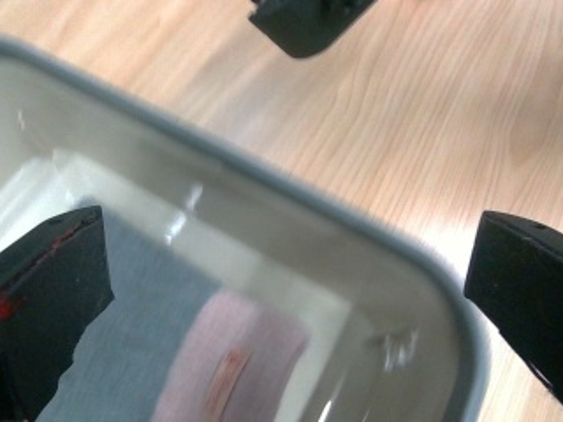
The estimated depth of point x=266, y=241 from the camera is 20.9 cm.
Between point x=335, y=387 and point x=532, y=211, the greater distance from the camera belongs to point x=532, y=211.
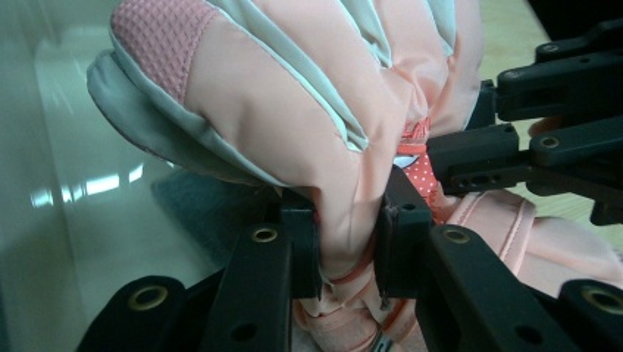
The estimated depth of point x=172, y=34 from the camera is 6.8 cm.
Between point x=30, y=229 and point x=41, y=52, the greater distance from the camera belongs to point x=41, y=52.
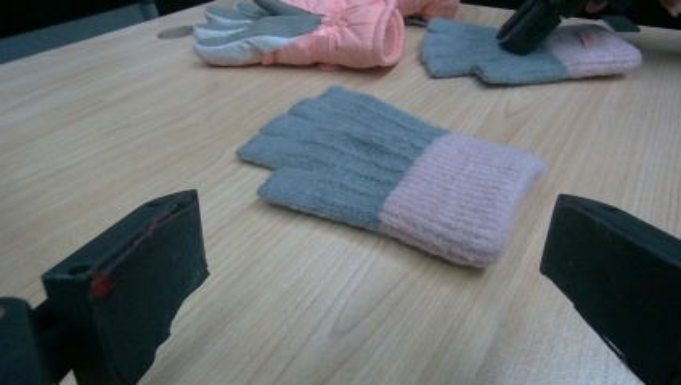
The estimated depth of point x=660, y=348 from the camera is 6.1 cm.
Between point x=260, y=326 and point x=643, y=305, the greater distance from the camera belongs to point x=260, y=326.
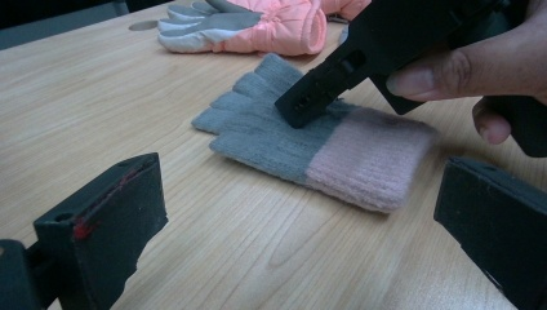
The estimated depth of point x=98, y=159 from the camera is 19.4 cm.
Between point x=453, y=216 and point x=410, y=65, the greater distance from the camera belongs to point x=410, y=65.
